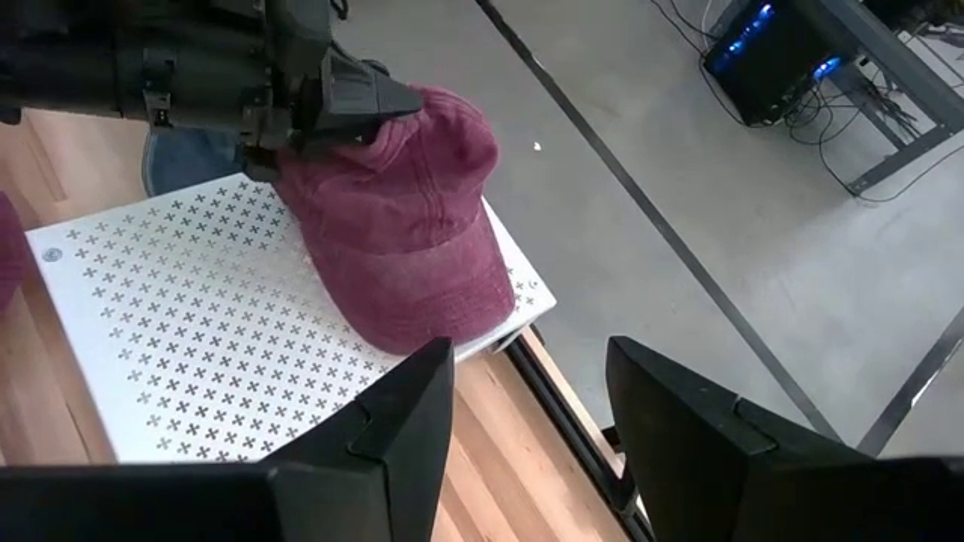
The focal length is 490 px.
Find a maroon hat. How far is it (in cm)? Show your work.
Pixel: (402, 219)
Opposite edges: (374, 142), (471, 339)
Size in pixels = √((471 − 374)² + (339 − 142)²) = 220 px
True size ≈ 15.0 cm
Distance from the camera = focal length × true size ÷ size in pixels = 490 × 15.0 ÷ 220 = 33.4 cm
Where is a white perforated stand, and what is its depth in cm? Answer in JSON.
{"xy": [196, 354], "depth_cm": 31.8}
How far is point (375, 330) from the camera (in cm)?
35.3
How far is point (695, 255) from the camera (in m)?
1.902
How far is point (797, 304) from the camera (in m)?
1.953
